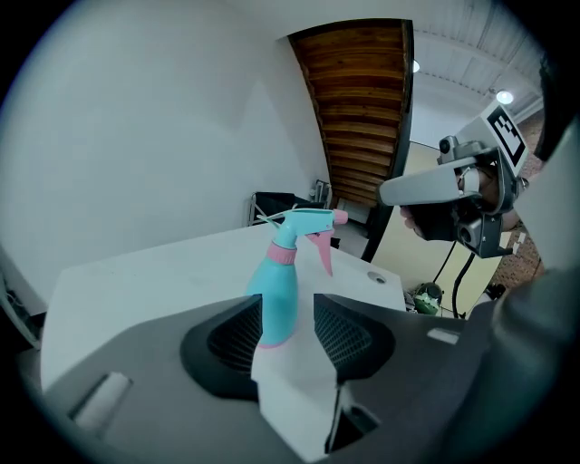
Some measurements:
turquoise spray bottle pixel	(276, 293)
